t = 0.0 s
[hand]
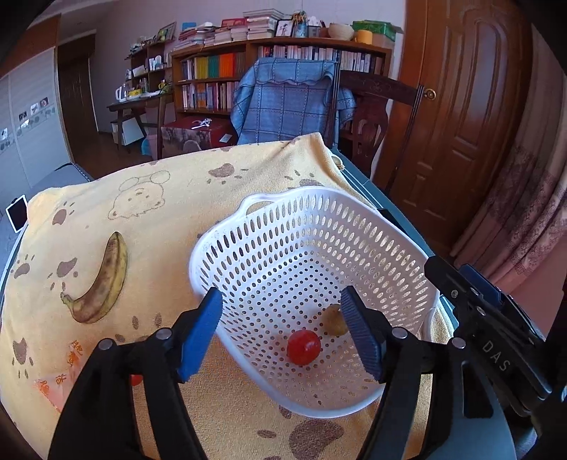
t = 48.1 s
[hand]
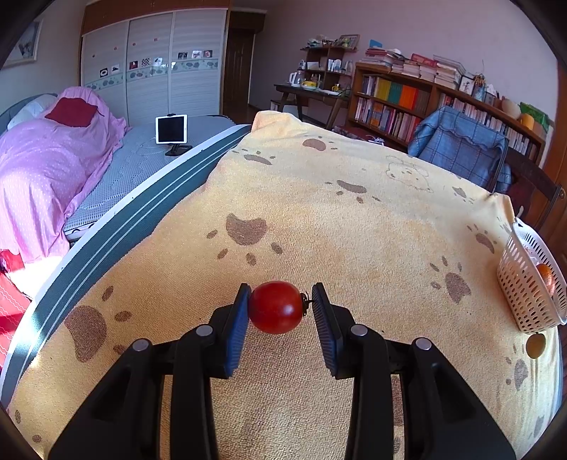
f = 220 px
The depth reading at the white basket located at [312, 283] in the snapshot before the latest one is 21.9 centimetres.
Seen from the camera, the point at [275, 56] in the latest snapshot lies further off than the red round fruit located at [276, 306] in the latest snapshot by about 300.8 centimetres.
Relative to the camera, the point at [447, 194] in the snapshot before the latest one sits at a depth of 109.8 centimetres.
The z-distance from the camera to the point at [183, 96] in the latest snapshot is 262.2 centimetres.
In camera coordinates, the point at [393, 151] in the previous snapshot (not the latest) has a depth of 115.1 centimetres.
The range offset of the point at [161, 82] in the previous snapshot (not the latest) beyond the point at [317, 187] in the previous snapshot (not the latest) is 141.2 centimetres.
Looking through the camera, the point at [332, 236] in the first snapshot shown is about 23.2 centimetres away.
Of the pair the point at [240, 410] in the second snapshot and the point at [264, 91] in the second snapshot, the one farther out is the point at [264, 91] in the second snapshot.
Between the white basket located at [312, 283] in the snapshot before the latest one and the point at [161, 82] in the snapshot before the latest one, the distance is 251.6 centimetres.
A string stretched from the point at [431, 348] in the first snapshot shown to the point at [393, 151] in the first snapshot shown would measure 137.4 centimetres.
